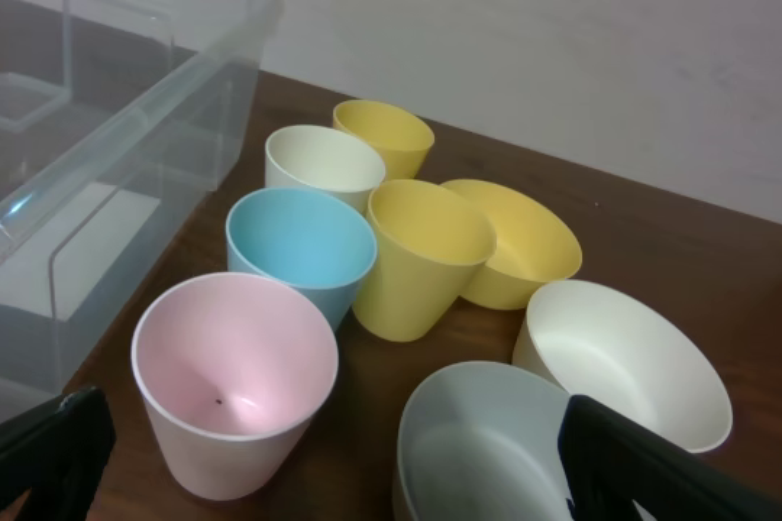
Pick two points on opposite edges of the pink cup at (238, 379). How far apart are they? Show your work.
Physical size ≈ 7.3 cm
Edges: (147, 413), (337, 344)
Apparent size = √((337 − 147)² + (413 − 344)²) = 202 px
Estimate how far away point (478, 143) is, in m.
0.567
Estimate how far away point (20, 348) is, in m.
0.176
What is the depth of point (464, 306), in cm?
34.4
